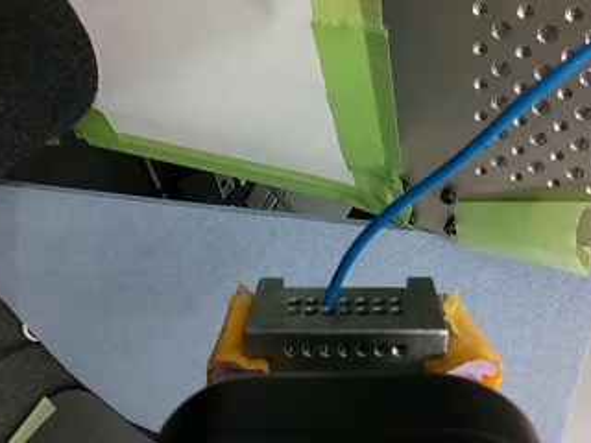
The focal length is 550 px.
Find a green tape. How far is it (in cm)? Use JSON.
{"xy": [521, 229], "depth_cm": 33.5}
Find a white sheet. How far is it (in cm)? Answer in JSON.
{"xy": [211, 80], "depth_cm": 37.8}
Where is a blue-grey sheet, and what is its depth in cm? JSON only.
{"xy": [113, 268], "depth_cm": 54.6}
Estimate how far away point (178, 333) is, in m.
0.600
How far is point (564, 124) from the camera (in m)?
0.282
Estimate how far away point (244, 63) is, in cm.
34.9
